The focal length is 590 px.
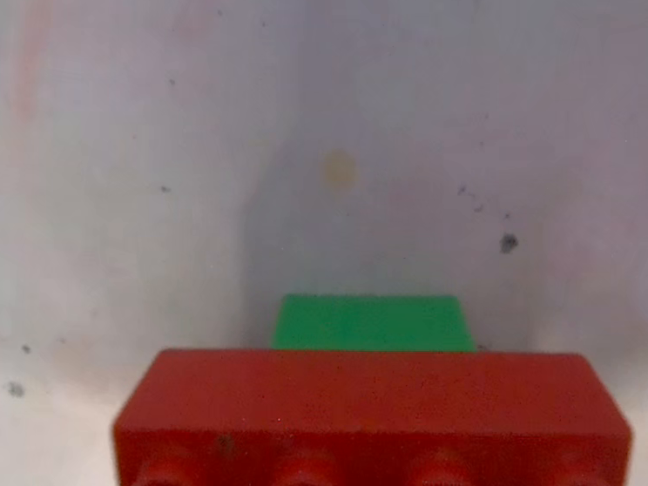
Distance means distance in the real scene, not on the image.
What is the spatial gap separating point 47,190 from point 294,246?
44 mm

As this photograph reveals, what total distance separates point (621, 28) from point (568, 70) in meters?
0.010

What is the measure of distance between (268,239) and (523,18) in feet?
0.181

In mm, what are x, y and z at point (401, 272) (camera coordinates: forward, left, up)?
(107, -15, -5)

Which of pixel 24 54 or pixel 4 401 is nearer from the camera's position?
pixel 24 54

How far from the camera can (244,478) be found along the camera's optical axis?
72 millimetres

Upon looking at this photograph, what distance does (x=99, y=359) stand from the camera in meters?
0.115

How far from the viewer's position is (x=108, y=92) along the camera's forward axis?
100mm

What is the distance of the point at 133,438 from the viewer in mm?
71

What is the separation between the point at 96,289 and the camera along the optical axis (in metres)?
0.111

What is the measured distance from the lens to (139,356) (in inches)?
4.51

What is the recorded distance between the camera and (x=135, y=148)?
103mm

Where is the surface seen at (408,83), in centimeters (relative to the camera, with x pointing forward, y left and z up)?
(9.7, -1.4, 2.5)

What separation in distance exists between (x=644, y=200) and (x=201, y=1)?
0.268 ft

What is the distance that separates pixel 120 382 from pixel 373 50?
75 millimetres

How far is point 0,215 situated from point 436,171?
0.077m

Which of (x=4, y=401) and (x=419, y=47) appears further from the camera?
(x=4, y=401)

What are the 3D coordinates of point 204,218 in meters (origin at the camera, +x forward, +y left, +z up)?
(0.106, 0.021, 0.004)

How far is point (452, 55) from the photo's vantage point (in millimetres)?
95

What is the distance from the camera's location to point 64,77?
0.100 m
